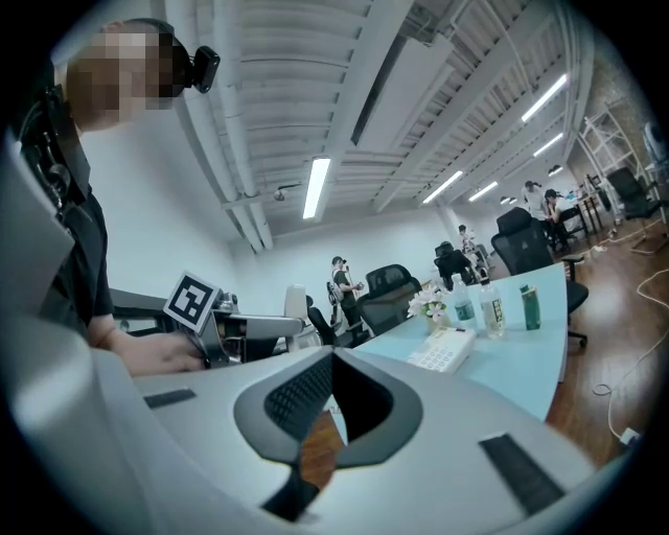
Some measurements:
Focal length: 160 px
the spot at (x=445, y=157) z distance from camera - 9 feet
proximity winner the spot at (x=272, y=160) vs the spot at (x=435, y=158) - The spot at (x=272, y=160)
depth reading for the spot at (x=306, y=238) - 11 feet
